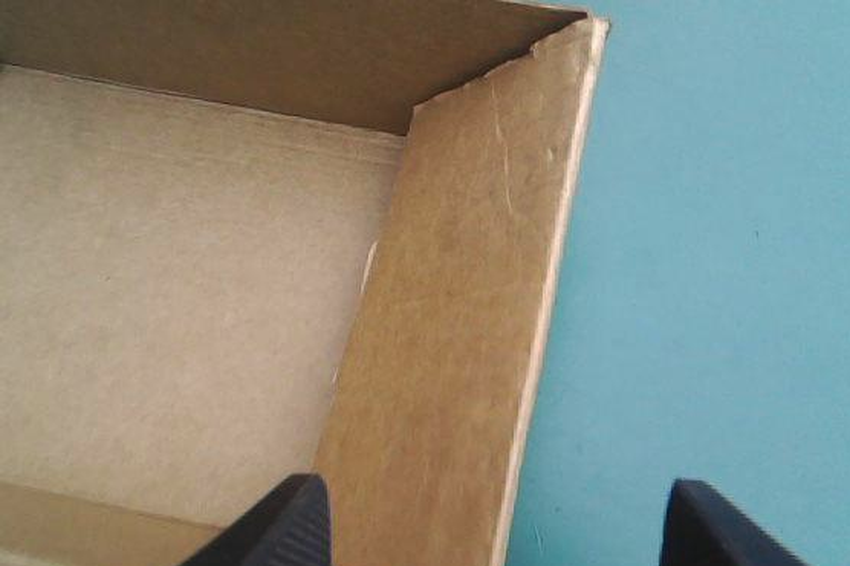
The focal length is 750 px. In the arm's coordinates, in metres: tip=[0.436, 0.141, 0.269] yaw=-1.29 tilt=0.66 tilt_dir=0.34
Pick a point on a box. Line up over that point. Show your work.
Box: pixel (283, 214)
Going straight down, the gripper lands at: (503, 543)
Offset right in the picture ≈ -0.095 m
Offset up in the picture ≈ 0.135 m
Picture right, in the arm's axes = (cos(yaw), sin(yaw)) = (cos(-1.29), sin(-1.29)) = (0.277, -0.961)
Picture up, in the arm's axes = (-sin(yaw), cos(yaw)) = (0.961, 0.277)
Move = offset right * picture right + offset up * picture up = -0.095 * (0.277, -0.961) + 0.135 * (0.961, 0.277) = (0.103, 0.129) m
New position = tip + move = (0.436, 0.141) + (0.103, 0.129) = (0.539, 0.270) m
Distance to move = sqrt(0.103^2 + 0.129^2) = 0.165 m
Lined up before moving (within 0.02 m)? 0.165 >= 0.02, so no
